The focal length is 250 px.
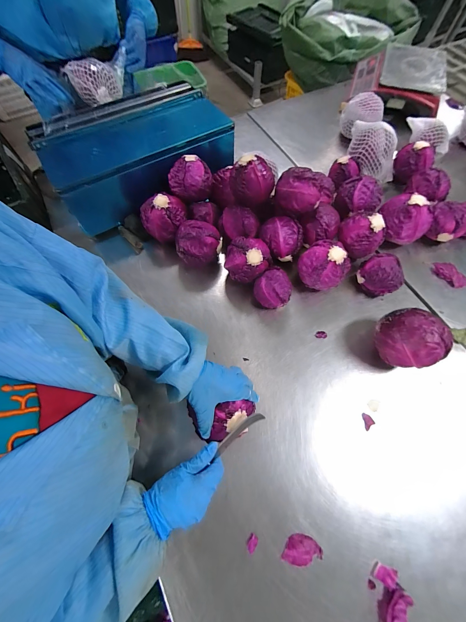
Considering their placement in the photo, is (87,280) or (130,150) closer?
(87,280)

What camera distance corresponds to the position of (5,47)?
0.65m

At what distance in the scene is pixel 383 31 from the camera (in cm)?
122.4

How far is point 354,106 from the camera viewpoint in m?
0.85

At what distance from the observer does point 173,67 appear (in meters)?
2.11

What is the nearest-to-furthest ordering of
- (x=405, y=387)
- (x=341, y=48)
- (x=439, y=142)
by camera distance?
(x=405, y=387) < (x=439, y=142) < (x=341, y=48)

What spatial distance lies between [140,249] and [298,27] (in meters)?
1.44

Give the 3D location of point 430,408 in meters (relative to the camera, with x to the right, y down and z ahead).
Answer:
(0.439, 0.216, 0.550)

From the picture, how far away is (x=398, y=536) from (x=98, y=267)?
0.71 metres

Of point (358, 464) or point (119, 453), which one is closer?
point (119, 453)

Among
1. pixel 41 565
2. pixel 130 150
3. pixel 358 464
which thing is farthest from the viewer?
pixel 130 150

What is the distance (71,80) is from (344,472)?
4.087 feet

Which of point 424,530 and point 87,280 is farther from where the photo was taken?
point 424,530

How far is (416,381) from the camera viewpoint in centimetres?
57.0

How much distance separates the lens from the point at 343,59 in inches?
46.04

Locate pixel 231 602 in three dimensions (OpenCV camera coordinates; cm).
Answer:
(-0.3, 49.4, 42.1)

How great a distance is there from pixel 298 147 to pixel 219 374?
92.7 cm

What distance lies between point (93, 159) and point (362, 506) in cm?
99.8

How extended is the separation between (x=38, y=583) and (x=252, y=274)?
21.85 inches

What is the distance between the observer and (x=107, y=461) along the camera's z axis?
28.2cm

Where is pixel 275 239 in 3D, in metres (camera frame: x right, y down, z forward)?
(0.109, -0.185, 0.639)

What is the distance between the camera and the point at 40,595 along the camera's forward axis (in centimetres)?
19.9

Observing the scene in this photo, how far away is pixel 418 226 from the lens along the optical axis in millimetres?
647
